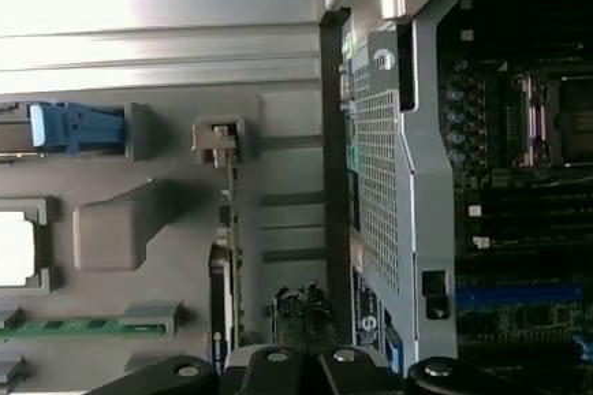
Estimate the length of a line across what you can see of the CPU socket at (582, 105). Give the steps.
True size: about 6.9 cm
Opposite edges: (582, 64), (582, 166)
Size in the image = 166 - 64 = 102 px
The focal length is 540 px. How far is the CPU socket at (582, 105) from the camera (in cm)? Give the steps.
Depth = focal length * true size / size in the image = 540 * 6.9 / 102 = 36.5 cm
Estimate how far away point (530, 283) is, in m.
0.37
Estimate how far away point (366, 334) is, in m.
0.36
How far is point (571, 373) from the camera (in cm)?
37.0
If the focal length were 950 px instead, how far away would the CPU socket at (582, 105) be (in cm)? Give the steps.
Depth = focal length * true size / size in the image = 950 * 6.9 / 102 = 64.3 cm
